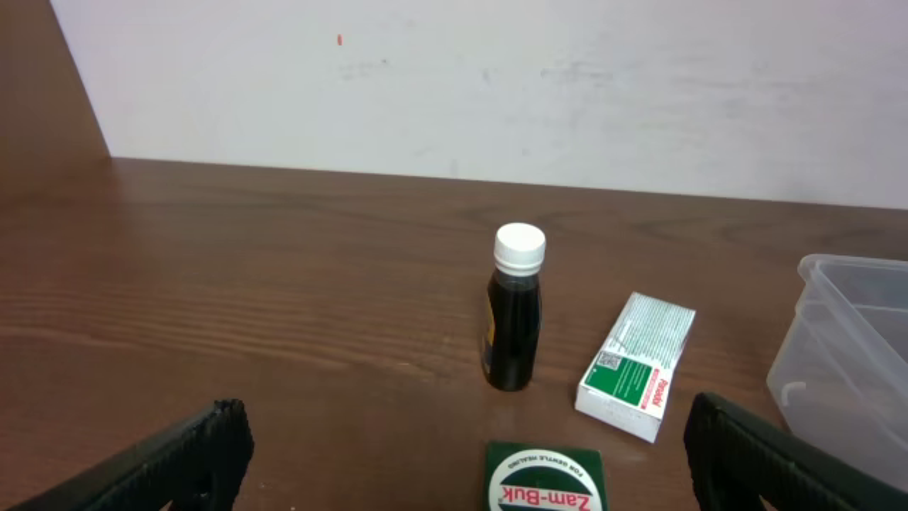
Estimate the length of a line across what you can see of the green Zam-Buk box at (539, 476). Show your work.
True span ≈ 6.2 cm
Edge pixels: (485, 476), (603, 476)
Span in the image = 603 - 485 = 118 px
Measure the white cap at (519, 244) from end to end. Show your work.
True span ≈ 3.1 cm
Edge pixels: (519, 223), (519, 276)
Span in the image = 276 - 223 = 53 px
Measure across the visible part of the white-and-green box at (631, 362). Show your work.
True span ≈ 4.6 cm
Edge pixels: (599, 352), (671, 376)
Span in the image = √((671 - 599)² + (376 - 352)²) = 76 px
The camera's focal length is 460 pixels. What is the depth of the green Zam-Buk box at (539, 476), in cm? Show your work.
Depth = focal length · true span / span in the image = 460 · 6.2 / 118 = 24.2 cm
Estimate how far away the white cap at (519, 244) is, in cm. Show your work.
Depth = focal length · true span / span in the image = 460 · 3.1 / 53 = 26.9 cm
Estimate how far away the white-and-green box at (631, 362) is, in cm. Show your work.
Depth = focal length · true span / span in the image = 460 · 4.6 / 76 = 27.8 cm
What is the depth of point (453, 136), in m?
0.589
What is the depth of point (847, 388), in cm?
24.4
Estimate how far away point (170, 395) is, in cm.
30.3
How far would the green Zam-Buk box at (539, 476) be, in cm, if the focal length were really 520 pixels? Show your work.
Depth = focal length · true span / span in the image = 520 · 6.2 / 118 = 27.3 cm
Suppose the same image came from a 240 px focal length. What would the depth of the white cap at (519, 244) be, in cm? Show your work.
Depth = focal length · true span / span in the image = 240 · 3.1 / 53 = 14.0 cm
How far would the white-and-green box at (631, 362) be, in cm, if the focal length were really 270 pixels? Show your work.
Depth = focal length · true span / span in the image = 270 · 4.6 / 76 = 16.3 cm
